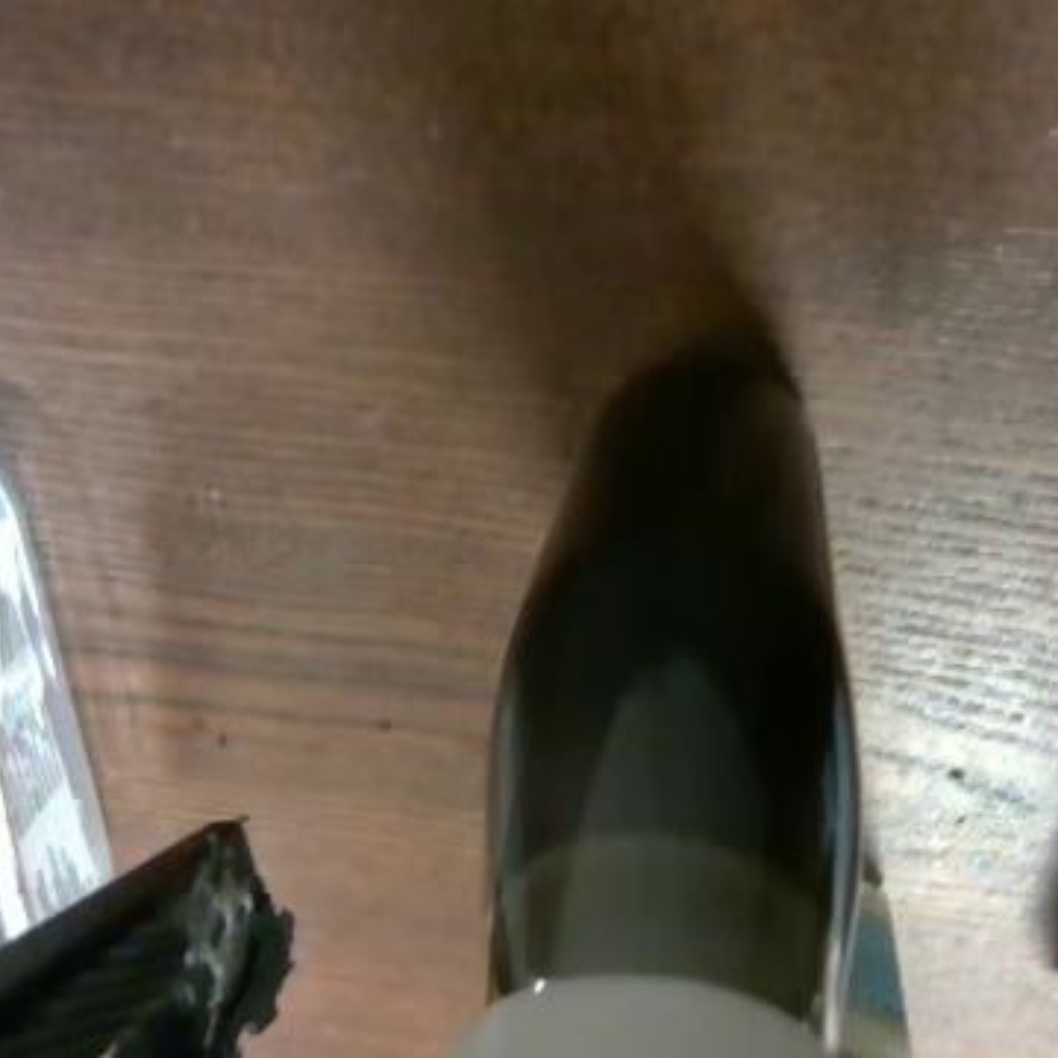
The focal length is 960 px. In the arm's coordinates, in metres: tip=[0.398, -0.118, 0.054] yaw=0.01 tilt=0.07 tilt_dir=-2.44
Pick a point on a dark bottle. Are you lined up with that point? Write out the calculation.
Dark bottle: at (680, 706)
Spot straight below the gripper: (689, 562)
Error right in the image ≈ 0.002 m
Error up in the image ≈ 0.024 m (measured in the arm's xy plane; from this camera angle, the point appears below the landing spot)
Image right, in the arm's axes = (cos(yaw), sin(yaw)) = (cos(0.01), sin(0.01)) = (1.000, 0.010)
Image up, in the arm's axes = (-sin(yaw), cos(yaw)) = (-0.010, 1.000)
Move = error right * image right + error up * image up = 0.002 * (1.000, 0.010) + 0.024 * (-0.010, 1.000) = (0.002, 0.024) m
Goal = tip + move = (0.398, -0.118) + (0.002, 0.024) = (0.400, -0.094) m
Distance to move = sqrt(0.002^2 + 0.024^2) = 0.024 m
Lined up (within 0.02 m)? 0.024 >= 0.02, so no
